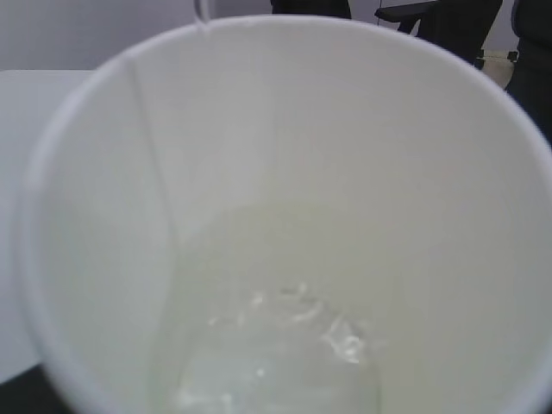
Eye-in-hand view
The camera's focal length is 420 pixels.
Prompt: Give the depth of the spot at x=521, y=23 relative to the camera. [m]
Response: 0.377 m.

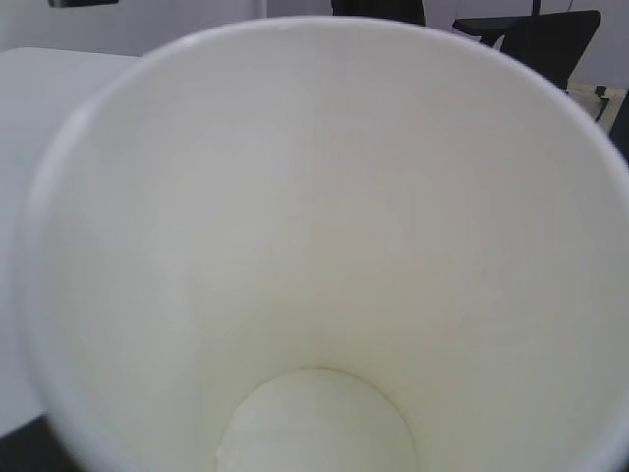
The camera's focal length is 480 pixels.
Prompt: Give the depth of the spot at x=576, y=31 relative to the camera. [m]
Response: 1.079 m.

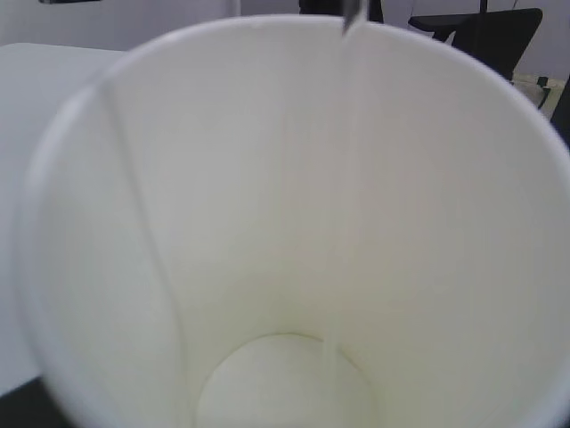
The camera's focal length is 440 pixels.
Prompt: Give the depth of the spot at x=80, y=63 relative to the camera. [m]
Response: 0.585 m.

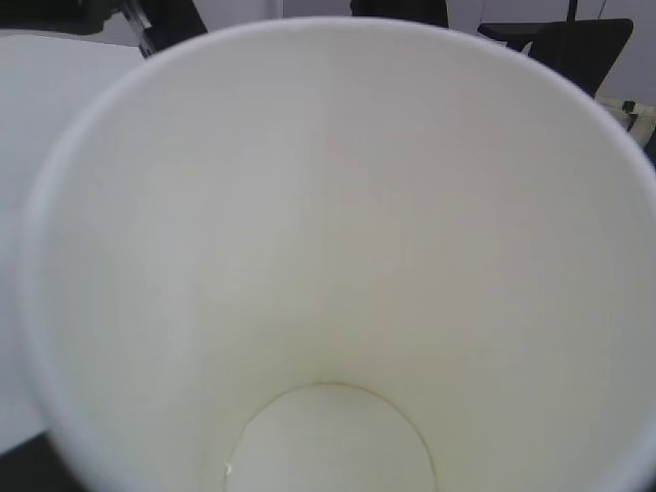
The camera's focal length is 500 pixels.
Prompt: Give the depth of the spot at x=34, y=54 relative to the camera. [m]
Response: 0.568 m.

